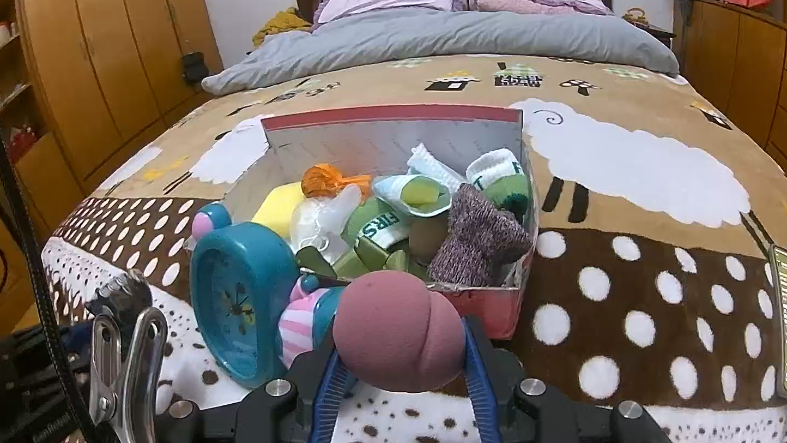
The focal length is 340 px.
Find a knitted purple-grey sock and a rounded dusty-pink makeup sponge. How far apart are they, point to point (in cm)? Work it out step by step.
Knitted purple-grey sock: pixel (478, 243), depth ≈ 18.7 cm
Rounded dusty-pink makeup sponge: pixel (397, 330), depth ≈ 9.0 cm
Offset in the image plane ≈ 4.8 cm
Depth offset = 18.7 − 9.0 = 9.7 cm
Straight-line distance = √(offset in the image plane² + depth offset²) = √(4.8² + 9.7²) = 10.8 cm
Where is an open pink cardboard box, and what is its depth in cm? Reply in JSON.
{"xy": [495, 308], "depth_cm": 18.4}
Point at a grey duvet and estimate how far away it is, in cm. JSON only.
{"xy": [451, 35], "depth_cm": 84.1}
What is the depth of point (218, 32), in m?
2.135
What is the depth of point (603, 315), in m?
0.198
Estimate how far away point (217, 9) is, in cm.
198.0
